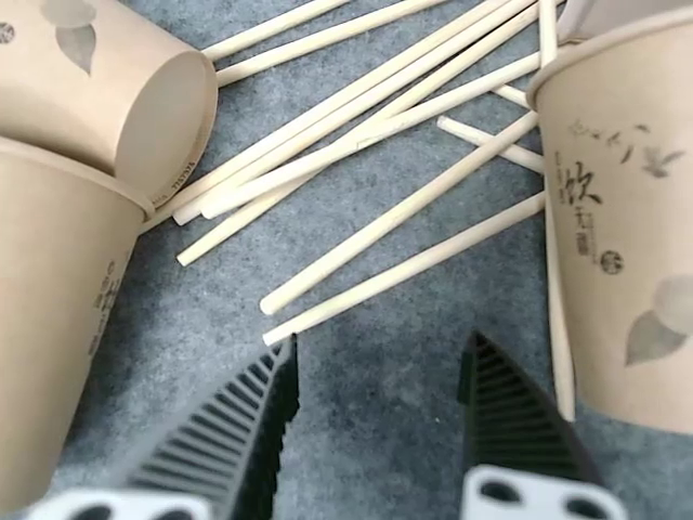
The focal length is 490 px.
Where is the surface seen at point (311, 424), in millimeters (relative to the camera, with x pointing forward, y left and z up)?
(146, 10, -48)

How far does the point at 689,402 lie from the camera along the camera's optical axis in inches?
3.82

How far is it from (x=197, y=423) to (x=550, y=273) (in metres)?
0.112

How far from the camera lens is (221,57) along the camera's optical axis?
7.41 inches

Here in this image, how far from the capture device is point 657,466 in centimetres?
13.8

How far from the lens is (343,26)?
0.189m

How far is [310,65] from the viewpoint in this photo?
18.6cm

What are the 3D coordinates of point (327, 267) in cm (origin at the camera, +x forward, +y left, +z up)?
(15.9, 0.6, -0.2)

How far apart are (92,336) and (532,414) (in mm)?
118

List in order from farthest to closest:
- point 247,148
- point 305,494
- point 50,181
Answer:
point 247,148 > point 305,494 > point 50,181

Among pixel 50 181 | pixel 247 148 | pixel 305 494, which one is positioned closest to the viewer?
pixel 50 181

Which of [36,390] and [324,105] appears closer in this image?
[36,390]

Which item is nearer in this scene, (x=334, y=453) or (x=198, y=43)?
(x=334, y=453)

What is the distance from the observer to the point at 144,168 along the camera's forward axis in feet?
0.467

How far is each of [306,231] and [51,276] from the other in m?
0.076

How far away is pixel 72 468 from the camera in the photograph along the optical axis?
14.7 cm

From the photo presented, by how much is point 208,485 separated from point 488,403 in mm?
54

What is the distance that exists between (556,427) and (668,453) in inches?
3.05

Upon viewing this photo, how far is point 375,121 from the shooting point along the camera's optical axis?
0.173m

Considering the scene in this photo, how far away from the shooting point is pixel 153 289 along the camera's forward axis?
16.3 cm

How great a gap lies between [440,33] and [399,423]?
14.2cm

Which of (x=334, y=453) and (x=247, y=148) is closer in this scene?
(x=334, y=453)

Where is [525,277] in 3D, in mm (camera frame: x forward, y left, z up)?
(157, -58, -5)
